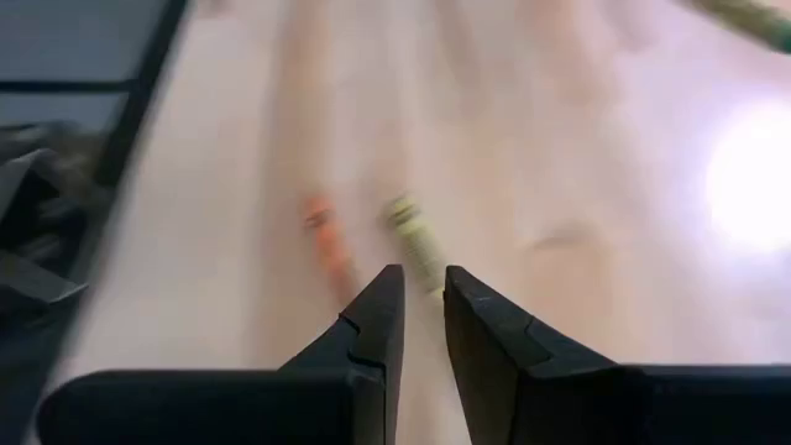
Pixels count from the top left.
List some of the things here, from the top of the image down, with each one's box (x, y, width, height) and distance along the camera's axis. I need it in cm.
1. black metal frame: [0, 0, 188, 189], 23.2 cm
2. orange crayon: [305, 194, 52, 111], 17.8 cm
3. yellow crayon: [386, 197, 59, 101], 18.8 cm

